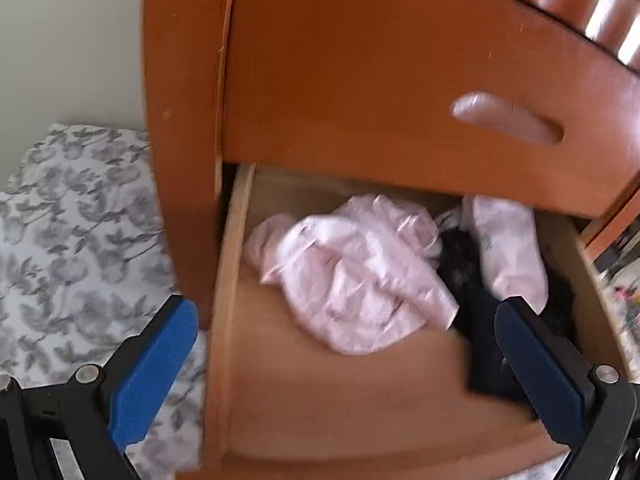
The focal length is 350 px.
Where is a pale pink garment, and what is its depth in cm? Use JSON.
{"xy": [360, 283], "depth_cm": 28.1}
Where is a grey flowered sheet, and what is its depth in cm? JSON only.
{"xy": [66, 270], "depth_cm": 37.7}
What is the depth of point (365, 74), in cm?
18.9
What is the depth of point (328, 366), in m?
0.245
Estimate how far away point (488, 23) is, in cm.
16.6
